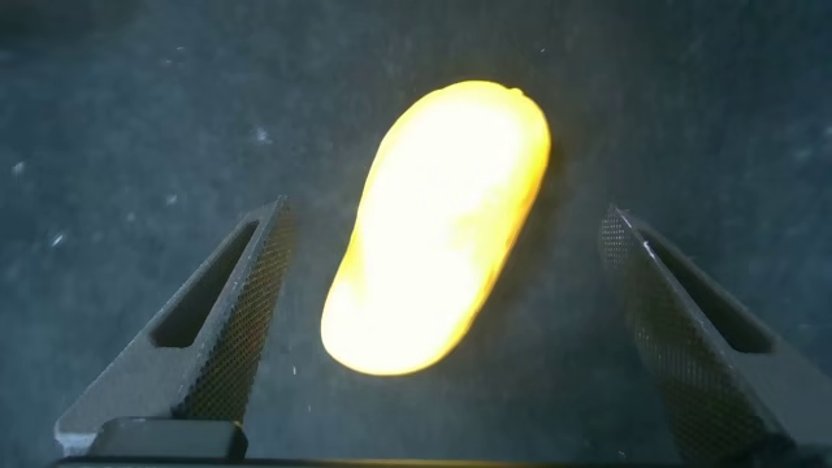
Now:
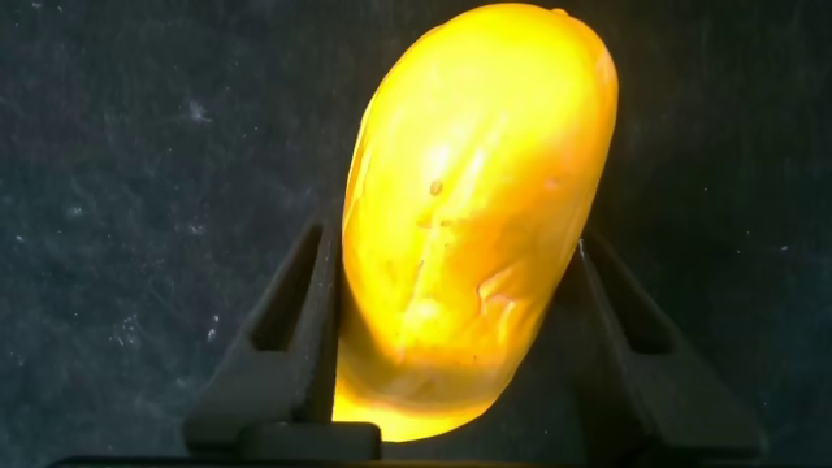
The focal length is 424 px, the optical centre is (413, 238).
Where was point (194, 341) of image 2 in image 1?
hidden
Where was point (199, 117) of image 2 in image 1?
[263, 139]
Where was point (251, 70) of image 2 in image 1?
[301, 109]
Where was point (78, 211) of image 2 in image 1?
[174, 199]
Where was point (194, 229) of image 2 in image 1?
hidden
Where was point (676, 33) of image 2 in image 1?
[599, 96]
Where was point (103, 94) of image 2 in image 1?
[201, 120]
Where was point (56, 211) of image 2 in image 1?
[158, 199]
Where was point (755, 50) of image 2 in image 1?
[656, 110]
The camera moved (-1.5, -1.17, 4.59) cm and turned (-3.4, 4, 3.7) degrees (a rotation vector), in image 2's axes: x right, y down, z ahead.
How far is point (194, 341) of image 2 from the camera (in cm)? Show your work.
Same point in image 1: hidden, so can't triangulate
Estimated depth ≈ 14.3 cm
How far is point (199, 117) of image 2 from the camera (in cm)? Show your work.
Same point in image 1: (263, 139)
Lens distortion: small
With the camera's turn undone = (263, 139) rotated by (3.4, -4, -3.7) degrees = (219, 120)
Parallax in x = 219 - 199 = 20 px
Pixels from centre = 219 - 413 = -194 px
Depth = (focal length * move right - pixels from centre * move ahead) / parallax = (424 * (-1.5) - (-194) * 4.59) / 20 = (-636 - (-890.46)) / 20 = 254.46 / 20 = 12.7 cm
